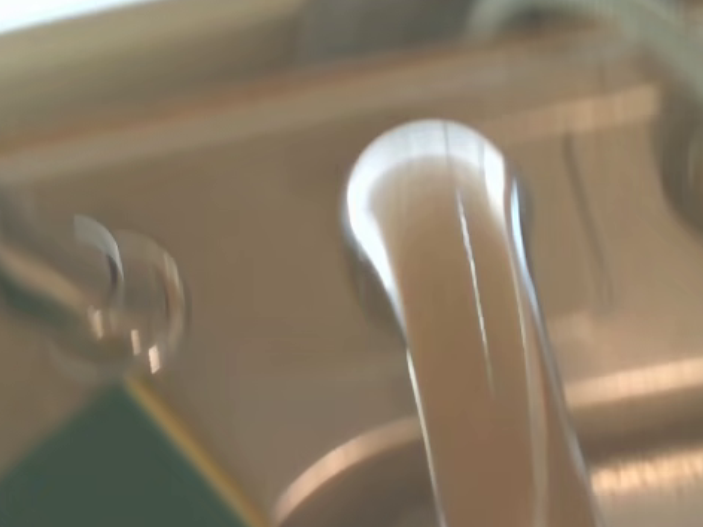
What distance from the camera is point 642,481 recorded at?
1.505 ft

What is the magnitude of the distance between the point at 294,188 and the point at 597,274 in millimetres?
100

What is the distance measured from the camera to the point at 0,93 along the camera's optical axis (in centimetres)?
42.6

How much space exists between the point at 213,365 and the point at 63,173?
0.081m

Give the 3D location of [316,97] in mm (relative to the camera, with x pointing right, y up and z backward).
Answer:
(-11, 55, -295)

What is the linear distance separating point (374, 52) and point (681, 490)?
270 millimetres

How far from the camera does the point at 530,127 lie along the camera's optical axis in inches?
11.23

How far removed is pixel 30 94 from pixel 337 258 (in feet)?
0.726

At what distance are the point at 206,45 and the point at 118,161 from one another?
0.483 feet

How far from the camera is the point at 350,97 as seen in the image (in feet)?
0.963

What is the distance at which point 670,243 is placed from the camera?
277mm

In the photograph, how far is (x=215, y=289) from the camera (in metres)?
0.286

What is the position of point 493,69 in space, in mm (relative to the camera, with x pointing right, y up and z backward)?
(46, 63, -290)

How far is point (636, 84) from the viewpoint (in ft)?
0.926

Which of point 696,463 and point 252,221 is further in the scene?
point 696,463

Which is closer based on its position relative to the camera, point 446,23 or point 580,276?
point 580,276

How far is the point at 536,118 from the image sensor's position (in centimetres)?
28.6

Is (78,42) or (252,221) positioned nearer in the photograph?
(252,221)

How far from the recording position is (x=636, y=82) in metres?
0.282

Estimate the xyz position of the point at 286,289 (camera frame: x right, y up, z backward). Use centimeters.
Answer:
(-2.1, -0.8, -28.4)

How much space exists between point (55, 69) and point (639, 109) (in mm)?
270
